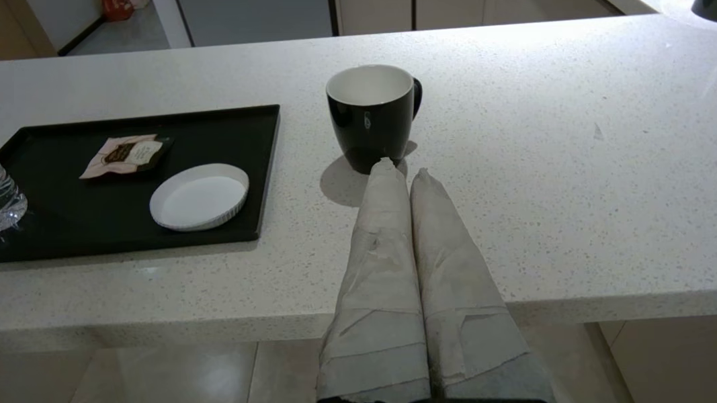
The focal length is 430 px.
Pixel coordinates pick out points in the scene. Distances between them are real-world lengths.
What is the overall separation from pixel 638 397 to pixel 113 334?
3.675 feet

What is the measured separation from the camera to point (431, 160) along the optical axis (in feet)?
1.643

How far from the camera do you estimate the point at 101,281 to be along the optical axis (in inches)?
15.99

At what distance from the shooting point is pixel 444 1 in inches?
70.83

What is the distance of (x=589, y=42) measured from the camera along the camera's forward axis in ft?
2.287

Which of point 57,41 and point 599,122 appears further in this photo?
point 57,41

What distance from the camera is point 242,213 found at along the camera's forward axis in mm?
452

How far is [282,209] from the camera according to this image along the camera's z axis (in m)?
0.460

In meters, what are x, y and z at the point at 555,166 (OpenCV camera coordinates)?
(0.219, -0.039, 0.474)

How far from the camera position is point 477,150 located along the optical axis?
1.663 ft

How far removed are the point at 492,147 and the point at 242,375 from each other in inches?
39.87

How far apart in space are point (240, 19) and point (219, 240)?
5.308 feet

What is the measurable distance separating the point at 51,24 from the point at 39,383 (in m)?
2.424

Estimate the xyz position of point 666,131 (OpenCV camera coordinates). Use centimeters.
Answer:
(37.0, -8.4, 50.6)

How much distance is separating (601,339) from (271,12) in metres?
1.656

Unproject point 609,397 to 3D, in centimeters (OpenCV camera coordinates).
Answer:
(60.9, 47.7, 100.6)

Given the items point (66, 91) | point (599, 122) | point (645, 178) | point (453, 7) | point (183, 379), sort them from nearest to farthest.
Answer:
point (645, 178)
point (599, 122)
point (66, 91)
point (183, 379)
point (453, 7)

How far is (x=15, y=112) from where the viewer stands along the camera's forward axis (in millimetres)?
670

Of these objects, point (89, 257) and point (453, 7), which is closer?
point (89, 257)

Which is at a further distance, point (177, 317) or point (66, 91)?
point (66, 91)

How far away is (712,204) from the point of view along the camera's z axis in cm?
41.5

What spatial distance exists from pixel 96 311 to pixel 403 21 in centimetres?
175.6

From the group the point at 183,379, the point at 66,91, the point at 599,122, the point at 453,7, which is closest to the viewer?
the point at 599,122
